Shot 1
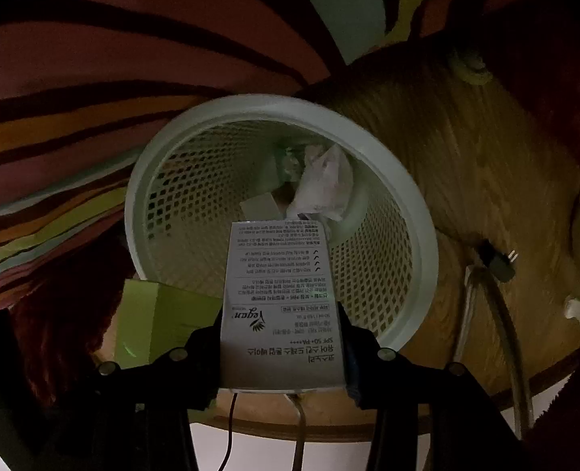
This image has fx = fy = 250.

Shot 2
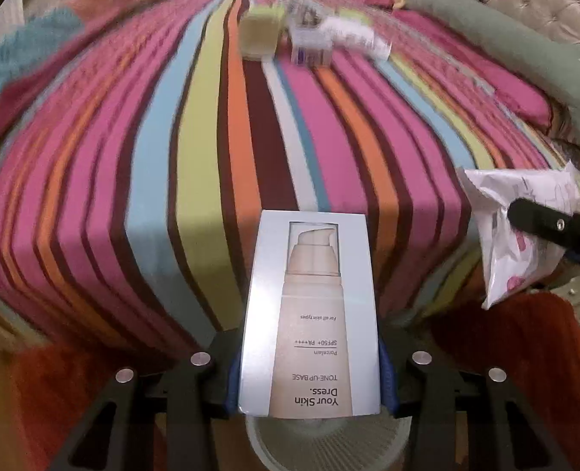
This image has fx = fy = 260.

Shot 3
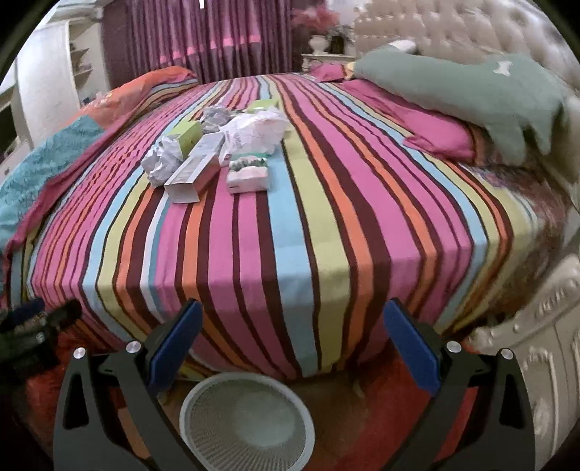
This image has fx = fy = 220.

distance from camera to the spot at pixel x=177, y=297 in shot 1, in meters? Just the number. 0.124
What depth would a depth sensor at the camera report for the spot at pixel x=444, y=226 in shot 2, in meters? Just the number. 0.190
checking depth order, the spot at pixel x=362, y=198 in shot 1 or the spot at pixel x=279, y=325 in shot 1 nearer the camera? spot at pixel x=279, y=325 in shot 1
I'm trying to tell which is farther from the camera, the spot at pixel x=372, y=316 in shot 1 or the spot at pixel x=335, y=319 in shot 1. spot at pixel x=372, y=316 in shot 1
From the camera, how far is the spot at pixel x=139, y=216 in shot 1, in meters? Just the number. 0.179
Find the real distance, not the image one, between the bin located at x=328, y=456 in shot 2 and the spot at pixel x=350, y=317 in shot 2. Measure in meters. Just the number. 0.441
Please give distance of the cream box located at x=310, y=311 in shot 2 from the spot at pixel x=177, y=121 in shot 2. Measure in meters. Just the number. 0.187
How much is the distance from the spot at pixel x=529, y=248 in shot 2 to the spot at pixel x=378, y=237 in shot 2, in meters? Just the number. 0.106
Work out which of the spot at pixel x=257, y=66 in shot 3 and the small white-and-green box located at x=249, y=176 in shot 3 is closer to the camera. small white-and-green box located at x=249, y=176 in shot 3
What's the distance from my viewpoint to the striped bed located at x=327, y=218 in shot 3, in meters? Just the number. 0.239
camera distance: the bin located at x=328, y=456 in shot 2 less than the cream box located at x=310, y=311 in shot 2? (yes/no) no
